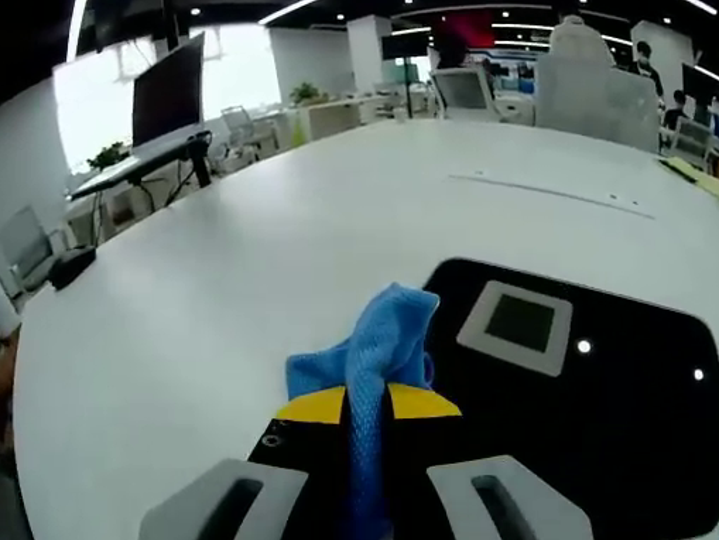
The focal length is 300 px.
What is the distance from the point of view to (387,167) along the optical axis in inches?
17.67

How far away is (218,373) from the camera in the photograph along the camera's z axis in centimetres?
15.5

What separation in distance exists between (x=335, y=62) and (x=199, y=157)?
6218 mm

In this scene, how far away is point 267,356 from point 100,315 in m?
0.210

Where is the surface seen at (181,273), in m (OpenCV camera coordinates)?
(-0.175, 0.005, 0.257)

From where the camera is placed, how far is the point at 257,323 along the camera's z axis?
189 mm

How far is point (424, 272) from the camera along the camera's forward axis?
213mm

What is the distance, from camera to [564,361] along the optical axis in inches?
4.87

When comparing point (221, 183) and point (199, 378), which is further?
point (221, 183)

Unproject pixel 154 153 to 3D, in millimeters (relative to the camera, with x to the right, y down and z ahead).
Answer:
(-408, -228, 458)

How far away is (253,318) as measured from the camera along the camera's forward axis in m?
0.194

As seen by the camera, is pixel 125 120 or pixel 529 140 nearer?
pixel 529 140

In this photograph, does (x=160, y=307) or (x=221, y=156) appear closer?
(x=160, y=307)

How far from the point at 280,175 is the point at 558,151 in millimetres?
557

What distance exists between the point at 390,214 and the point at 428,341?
0.577 feet

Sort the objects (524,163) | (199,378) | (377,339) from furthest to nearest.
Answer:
(524,163), (199,378), (377,339)

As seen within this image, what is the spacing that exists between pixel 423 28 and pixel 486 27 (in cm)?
463.8

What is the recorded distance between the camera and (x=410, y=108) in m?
3.387

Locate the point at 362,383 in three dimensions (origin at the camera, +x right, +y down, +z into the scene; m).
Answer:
(0.001, 0.041, 0.103)

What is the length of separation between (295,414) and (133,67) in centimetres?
496.6

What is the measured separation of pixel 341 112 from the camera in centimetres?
349.1

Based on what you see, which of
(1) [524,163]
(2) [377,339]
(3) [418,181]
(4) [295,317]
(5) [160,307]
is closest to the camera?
(2) [377,339]

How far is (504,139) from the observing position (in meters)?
0.586
